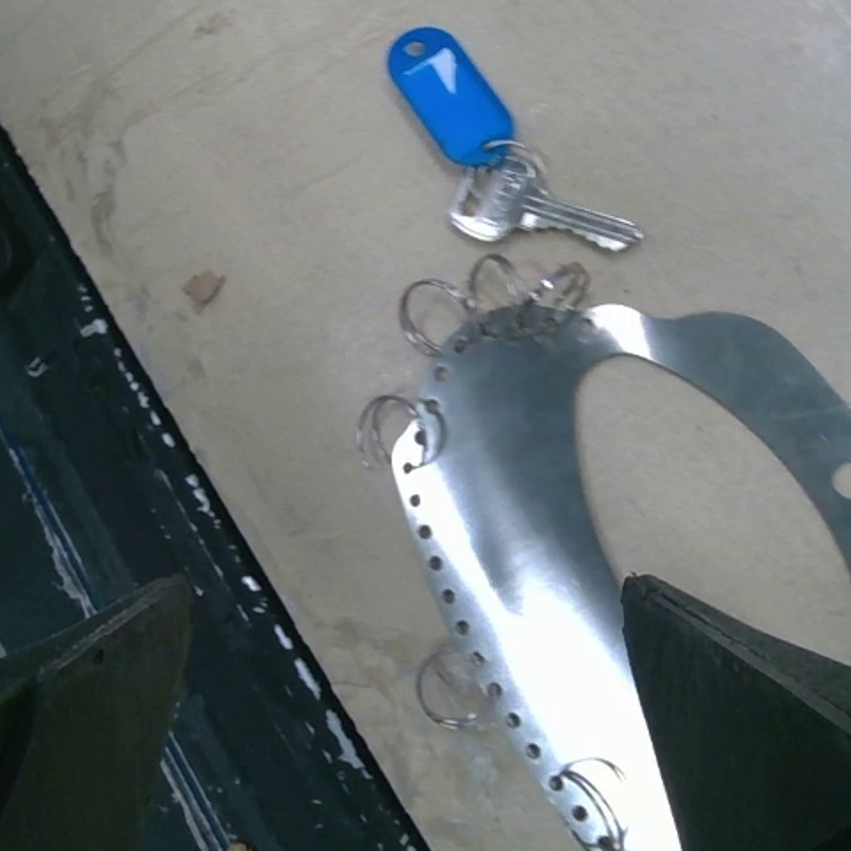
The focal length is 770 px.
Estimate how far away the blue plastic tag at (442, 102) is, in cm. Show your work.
Actual span ~ 2.1 cm
Edge pixels: (421, 118), (481, 75)
Span in the image = sqrt((481 - 421)**2 + (118 - 75)**2) = 74 px
Depth = focal length * actual span / span in the image = 770 * 2.1 / 74 = 21.9 cm
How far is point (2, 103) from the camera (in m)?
0.300
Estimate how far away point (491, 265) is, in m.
0.217
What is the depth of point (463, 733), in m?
0.222
